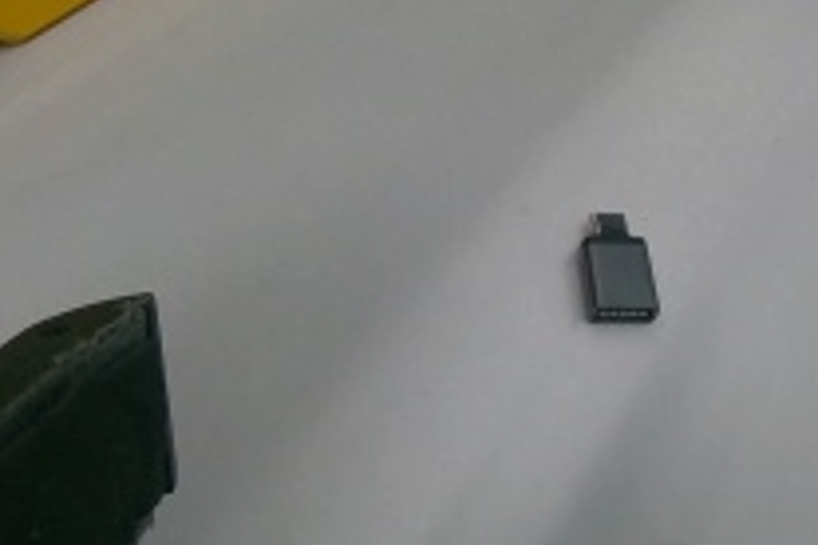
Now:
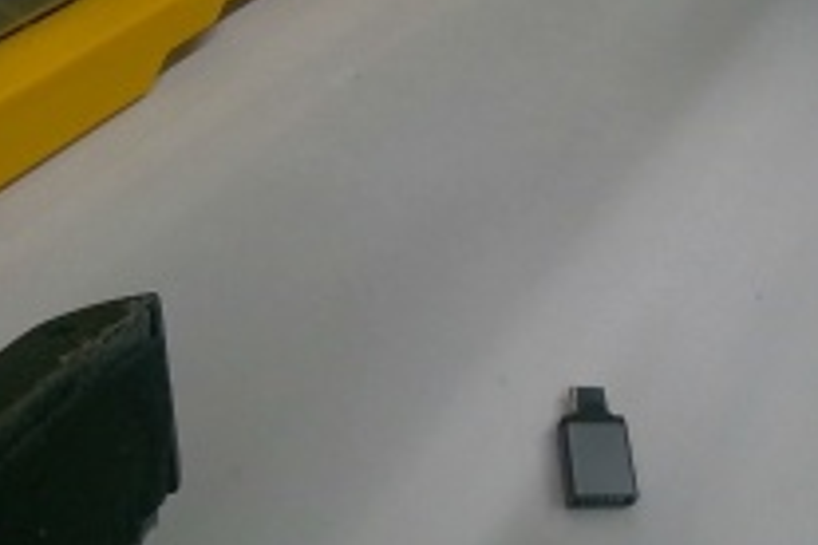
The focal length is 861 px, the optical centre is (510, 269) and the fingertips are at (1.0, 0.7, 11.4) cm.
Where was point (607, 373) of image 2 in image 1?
[628, 202]
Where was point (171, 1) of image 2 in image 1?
out of view
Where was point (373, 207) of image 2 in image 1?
[395, 58]
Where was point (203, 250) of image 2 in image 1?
[230, 99]
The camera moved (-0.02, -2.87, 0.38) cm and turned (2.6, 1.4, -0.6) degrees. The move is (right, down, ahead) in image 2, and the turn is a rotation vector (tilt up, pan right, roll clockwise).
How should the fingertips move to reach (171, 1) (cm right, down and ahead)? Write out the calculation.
Match in image 1: out of view, so can't triangulate
Estimated depth ≈ 21.7 cm
Right of the camera = (x − centre x) × depth ÷ focal length = (171 − 510) × 21.7 ÷ 861 = -8.5 cm
Down from the camera = (y − centre y) × depth ÷ focal length = (1 − 269) × 21.7 ÷ 861 = -6.8 cm
From the fingertips = (right, down, depth) − fingertips = (-8.5, -6.8, 21.7) − (1.0, 0.7, 11.4) = (-9.5, -7.5, 10.3) cm
Is that point where the fingertips would close? no
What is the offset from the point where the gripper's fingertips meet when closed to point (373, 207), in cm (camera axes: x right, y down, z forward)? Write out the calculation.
Match in image 1: (395, 58)
Lens distortion: small
With the camera's turn undone = (395, 58) rotated by (-2.6, -1.4, 0.6) degrees = (377, 97)
Parallax in y = 97 − 207 = -110 px
Pixels from centre = 97 − 269 = -172 px
Depth = (focal length × move down − pixels from centre × move ahead) ÷ parallax = (861 × (-2.87) − (-172) × 0.38) ÷ (-110) = (-2471.07 − (-65.36)) ÷ (-110) = -2405.71 ÷ (-110) = 21.9 cm
Right of the camera = (x − centre x) × depth ÷ focal length = (373 − 510) × 21.9 ÷ 861 = -3.5 cm
Down from the camera = (y − centre y) × depth ÷ focal length = (207 − 269) × 21.9 ÷ 861 = -1.6 cm
From the fingertips = (right, down, depth) − fingertips = (-3.5, -1.6, 21.9) − (1.0, 0.7, 11.4) = (-4.5, -2.3, 10.5) cm
Is that point where the fingertips would close? no
